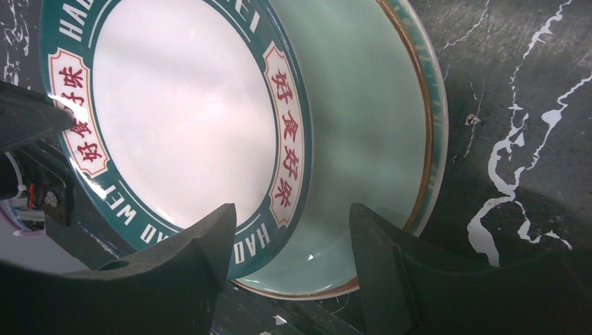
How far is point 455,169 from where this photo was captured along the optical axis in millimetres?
162

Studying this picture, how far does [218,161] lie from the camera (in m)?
0.185

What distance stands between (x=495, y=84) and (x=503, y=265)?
9.7 centimetres

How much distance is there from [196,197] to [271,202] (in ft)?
0.215

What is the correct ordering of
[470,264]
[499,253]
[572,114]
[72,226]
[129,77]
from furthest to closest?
1. [72,226]
2. [129,77]
3. [499,253]
4. [572,114]
5. [470,264]

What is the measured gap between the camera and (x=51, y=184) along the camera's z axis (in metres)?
0.360

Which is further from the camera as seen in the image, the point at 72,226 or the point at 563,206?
the point at 72,226

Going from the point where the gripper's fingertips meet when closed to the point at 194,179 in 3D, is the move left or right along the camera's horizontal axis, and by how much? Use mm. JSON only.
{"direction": "left", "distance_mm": 59}

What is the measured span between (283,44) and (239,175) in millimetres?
84

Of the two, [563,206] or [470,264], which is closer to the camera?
[470,264]

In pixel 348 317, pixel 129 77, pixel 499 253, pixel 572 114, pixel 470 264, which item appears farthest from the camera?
pixel 348 317

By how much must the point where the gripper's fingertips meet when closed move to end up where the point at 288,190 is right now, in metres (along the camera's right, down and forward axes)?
(0.004, -0.008, -0.002)

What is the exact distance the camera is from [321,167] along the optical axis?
163mm

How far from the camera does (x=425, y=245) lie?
3.54 inches

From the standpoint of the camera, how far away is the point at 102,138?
21.4 centimetres

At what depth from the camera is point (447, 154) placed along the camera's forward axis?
0.535ft

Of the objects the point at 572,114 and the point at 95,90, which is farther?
the point at 95,90

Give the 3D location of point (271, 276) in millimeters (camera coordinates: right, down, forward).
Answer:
(-15, 65, 187)

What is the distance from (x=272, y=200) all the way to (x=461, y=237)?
108mm

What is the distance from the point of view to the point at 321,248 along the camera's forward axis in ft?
0.558

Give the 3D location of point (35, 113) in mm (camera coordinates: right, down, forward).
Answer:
(-172, -38, 197)

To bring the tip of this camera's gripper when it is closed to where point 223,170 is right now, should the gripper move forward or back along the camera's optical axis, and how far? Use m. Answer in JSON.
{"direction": "forward", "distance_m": 0.036}

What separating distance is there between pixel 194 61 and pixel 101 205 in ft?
0.436

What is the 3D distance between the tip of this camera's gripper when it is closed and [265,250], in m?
0.029

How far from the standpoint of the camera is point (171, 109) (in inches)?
7.46

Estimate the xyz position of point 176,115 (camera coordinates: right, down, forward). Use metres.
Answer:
(-0.075, -0.035, 0.189)

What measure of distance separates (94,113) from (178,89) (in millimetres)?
75
